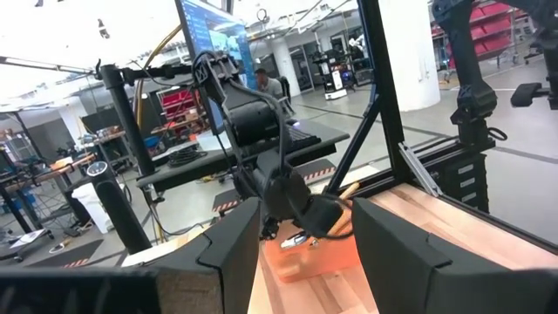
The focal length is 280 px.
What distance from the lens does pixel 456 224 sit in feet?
1.691

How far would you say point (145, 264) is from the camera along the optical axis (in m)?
0.685

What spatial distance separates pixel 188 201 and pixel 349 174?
3.050 metres

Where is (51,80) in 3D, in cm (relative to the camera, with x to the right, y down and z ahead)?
(-375.0, -128.3, 454.1)

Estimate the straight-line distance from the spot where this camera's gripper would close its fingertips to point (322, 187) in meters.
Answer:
0.747

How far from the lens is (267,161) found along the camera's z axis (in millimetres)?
370

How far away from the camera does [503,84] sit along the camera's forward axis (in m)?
4.308

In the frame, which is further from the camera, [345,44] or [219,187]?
[345,44]

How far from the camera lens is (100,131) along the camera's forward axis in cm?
491.6

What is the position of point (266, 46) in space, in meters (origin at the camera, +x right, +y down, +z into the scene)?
(-0.280, -2.085, 5.207)

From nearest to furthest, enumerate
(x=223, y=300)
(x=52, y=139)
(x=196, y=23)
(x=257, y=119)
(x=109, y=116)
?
1. (x=223, y=300)
2. (x=257, y=119)
3. (x=196, y=23)
4. (x=52, y=139)
5. (x=109, y=116)

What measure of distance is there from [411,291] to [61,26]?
5.880m

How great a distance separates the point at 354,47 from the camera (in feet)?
17.733

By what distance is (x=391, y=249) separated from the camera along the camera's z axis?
0.075m

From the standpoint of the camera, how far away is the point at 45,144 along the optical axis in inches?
173.09

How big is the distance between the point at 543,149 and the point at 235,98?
115.67 inches

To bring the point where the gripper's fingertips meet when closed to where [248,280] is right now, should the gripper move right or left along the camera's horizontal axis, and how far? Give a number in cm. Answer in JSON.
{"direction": "left", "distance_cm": 2.0}

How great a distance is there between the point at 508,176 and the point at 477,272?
8.735 feet

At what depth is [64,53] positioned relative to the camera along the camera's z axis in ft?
14.682

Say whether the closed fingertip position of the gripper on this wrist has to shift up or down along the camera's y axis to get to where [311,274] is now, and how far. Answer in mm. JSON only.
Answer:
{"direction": "down", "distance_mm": 184}

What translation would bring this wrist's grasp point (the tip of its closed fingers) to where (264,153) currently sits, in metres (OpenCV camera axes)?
(-0.033, -0.028, 0.278)

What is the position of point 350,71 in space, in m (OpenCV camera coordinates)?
(1.343, -1.734, 5.527)

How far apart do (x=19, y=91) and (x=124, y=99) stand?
5100 mm

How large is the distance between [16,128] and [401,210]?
5.581 metres

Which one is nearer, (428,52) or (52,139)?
(428,52)

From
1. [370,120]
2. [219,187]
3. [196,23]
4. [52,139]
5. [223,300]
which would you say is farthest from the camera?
[52,139]

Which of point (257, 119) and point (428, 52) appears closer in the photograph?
point (257, 119)
